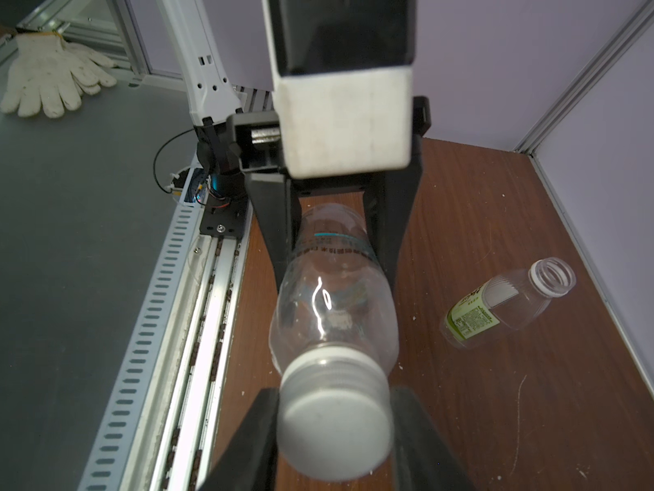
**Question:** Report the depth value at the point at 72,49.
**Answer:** I'd say 627 mm.

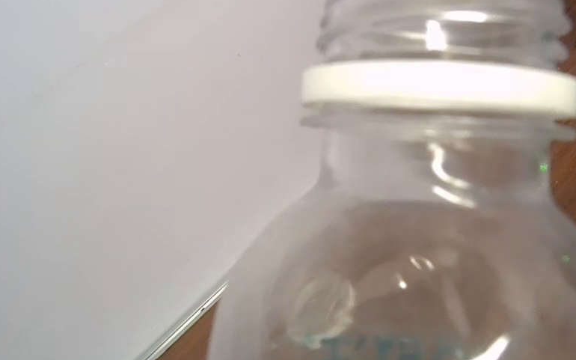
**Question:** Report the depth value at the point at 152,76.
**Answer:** I'd say 565 mm.

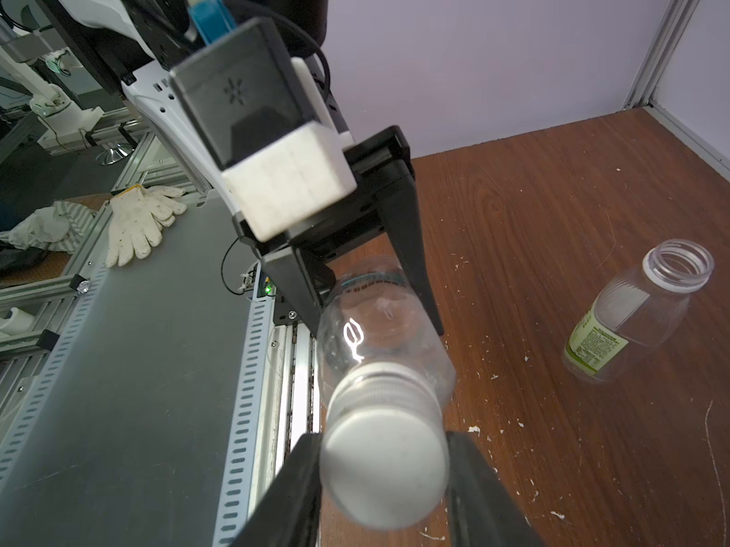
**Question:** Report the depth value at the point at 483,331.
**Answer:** I'd say 441 mm.

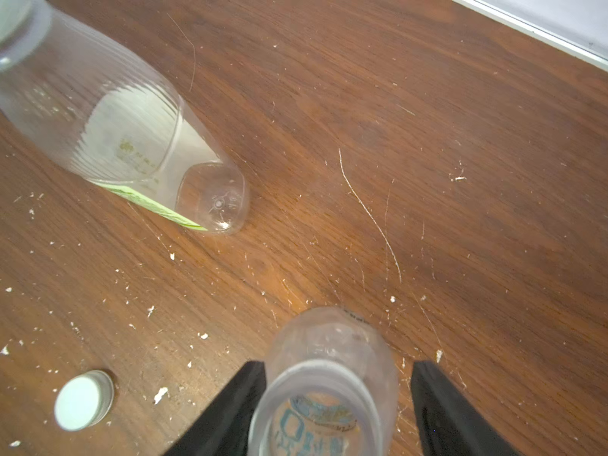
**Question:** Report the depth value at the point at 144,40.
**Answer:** I'd say 353 mm.

